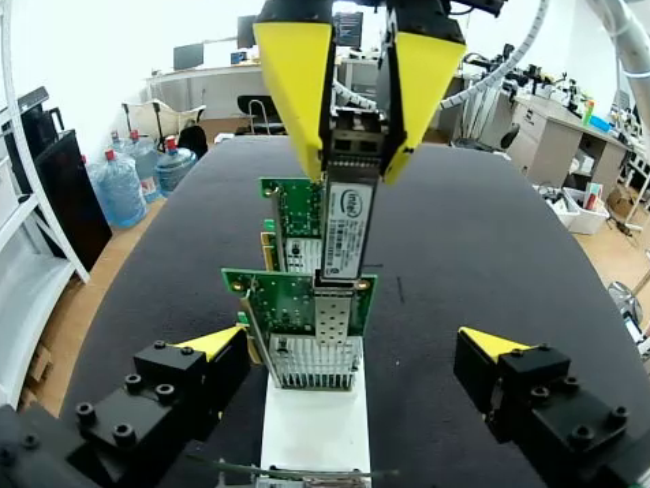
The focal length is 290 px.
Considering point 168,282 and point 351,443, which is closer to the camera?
point 351,443

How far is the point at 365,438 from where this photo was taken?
18.3 cm

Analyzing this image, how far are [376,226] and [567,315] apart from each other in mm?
286

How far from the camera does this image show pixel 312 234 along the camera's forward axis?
0.20 m

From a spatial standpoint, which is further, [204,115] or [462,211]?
[204,115]

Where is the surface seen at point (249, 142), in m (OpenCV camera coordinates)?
(-0.166, -0.214, 0.577)

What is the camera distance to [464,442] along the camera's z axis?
0.17m

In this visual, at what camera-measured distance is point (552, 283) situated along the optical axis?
29.4 cm

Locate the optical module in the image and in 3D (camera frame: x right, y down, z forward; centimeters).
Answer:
(348, 208), at (0.8, -1.2, 9.4)

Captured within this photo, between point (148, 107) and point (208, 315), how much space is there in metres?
1.92

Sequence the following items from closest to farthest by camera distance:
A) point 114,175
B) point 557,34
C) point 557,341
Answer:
point 557,341 → point 114,175 → point 557,34

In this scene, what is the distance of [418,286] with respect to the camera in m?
0.30

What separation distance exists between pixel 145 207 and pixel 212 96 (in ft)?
5.84

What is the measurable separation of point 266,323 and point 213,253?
224 mm

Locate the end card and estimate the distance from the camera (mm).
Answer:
(306, 327), 141 mm

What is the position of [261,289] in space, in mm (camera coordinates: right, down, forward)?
(-28, 20, 124)

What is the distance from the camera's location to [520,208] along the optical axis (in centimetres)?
41.9

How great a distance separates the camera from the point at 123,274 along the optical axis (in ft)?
0.99

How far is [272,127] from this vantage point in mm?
1744
